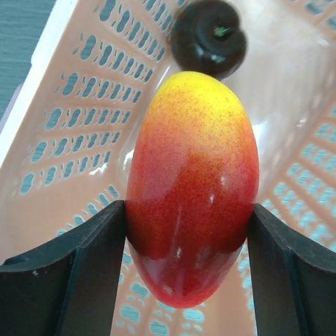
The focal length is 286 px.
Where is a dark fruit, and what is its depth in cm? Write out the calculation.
Position in the image: (209, 37)
Endpoints: (172, 27), (246, 46)
Size in the image = sqrt((246 - 172)^2 + (46 - 27)^2) = 76 px
Real size ≈ 6.2 cm
Depth = focal length * real size / size in the image = 286 * 6.2 / 76 = 23.3 cm
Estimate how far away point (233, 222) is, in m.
0.120
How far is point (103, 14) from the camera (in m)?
0.145
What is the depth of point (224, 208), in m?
0.116
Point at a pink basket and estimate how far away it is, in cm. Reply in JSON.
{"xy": [65, 108], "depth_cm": 16.7}
